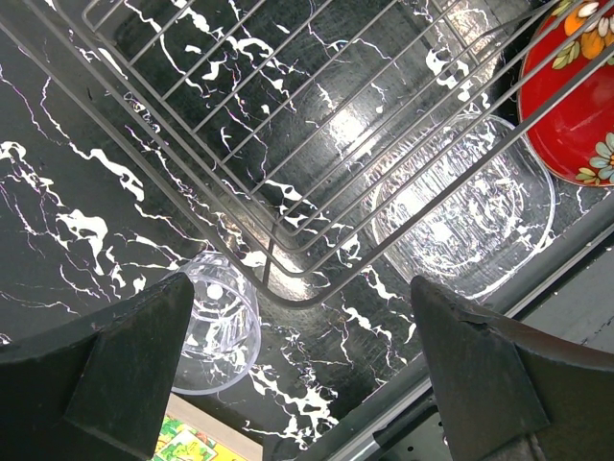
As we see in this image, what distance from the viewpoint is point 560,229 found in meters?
0.34

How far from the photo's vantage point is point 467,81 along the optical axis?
299 millimetres

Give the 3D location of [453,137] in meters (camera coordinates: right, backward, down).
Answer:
(0.120, -0.308, -0.079)

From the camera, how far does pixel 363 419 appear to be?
382mm

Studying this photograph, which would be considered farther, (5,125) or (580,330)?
(580,330)

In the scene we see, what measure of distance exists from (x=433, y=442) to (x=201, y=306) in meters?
0.27

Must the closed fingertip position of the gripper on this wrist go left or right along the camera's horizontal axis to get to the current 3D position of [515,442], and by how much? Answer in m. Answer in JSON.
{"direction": "right", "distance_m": 0.045}

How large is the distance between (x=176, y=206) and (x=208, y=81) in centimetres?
10.1

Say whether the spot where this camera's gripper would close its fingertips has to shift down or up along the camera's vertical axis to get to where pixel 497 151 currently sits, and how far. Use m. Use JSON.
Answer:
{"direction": "up", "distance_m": 0.065}

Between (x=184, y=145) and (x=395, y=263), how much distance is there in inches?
7.94

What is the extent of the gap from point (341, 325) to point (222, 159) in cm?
17.8

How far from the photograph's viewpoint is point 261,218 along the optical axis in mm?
312

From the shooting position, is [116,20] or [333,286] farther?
[116,20]

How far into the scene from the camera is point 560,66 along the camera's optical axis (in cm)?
29.4

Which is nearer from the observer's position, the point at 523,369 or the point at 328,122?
the point at 523,369

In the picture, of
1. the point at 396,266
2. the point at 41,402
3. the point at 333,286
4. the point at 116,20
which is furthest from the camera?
the point at 396,266

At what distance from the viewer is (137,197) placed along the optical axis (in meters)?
0.30

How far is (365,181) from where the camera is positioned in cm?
31.1

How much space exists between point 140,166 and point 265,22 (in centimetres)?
14.6

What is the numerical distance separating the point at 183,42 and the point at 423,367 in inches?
14.01

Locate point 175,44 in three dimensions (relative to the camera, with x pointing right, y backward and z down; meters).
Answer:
(-0.099, -0.276, -0.141)

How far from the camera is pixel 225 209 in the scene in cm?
30.3

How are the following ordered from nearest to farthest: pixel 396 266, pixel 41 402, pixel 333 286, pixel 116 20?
pixel 41 402, pixel 333 286, pixel 116 20, pixel 396 266

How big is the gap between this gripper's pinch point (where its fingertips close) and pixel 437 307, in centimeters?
5.2

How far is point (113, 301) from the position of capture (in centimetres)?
31.8

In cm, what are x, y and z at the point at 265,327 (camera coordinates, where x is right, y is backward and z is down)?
(-3.9, -33.5, 8.3)

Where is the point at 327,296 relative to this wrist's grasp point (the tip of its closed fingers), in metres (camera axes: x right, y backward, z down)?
(0.013, -0.062, 0.016)
